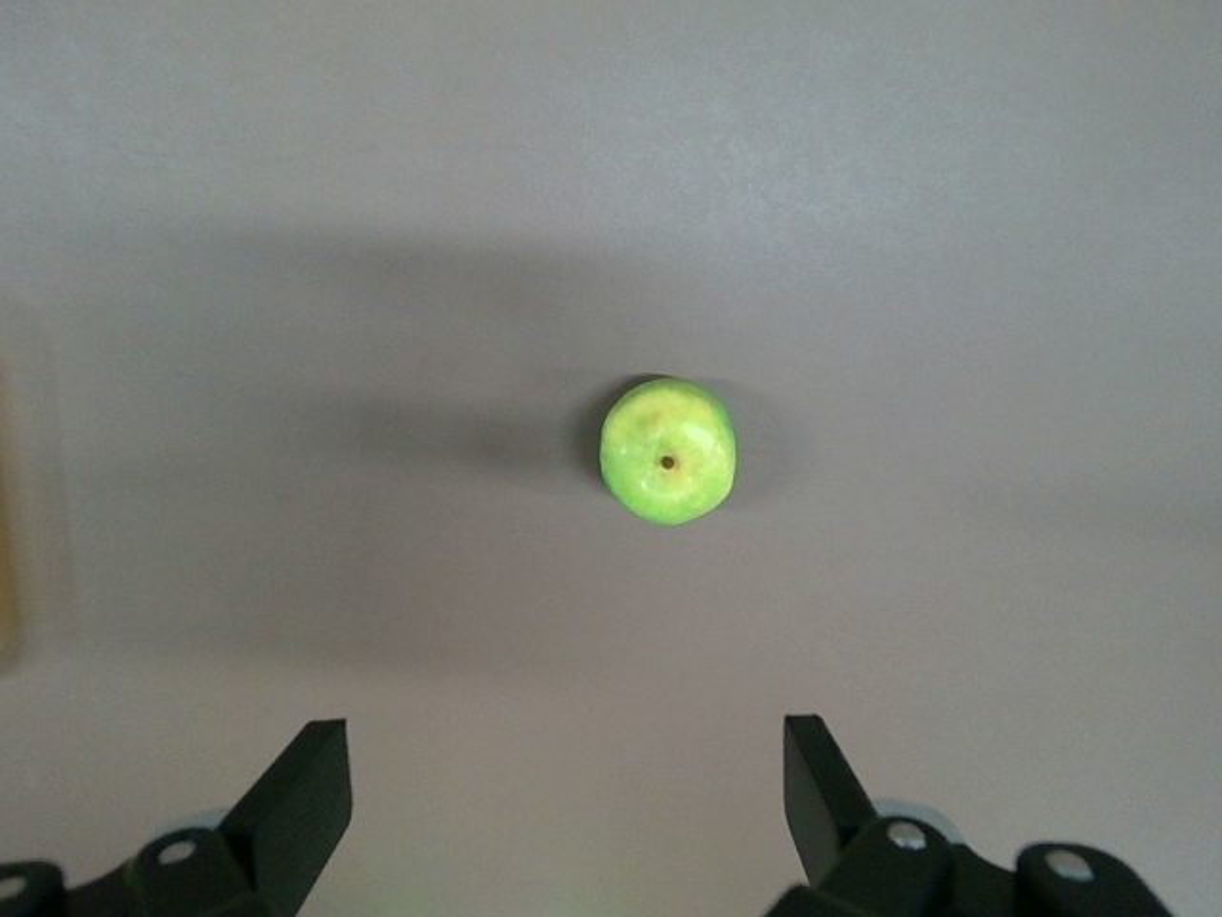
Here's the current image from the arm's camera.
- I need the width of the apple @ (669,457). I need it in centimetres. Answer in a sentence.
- From the image, the width of the apple @ (669,457) is estimated at 7.4 cm.
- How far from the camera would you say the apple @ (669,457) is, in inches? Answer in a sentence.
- From the lens, the apple @ (669,457) is about 15.8 in away.
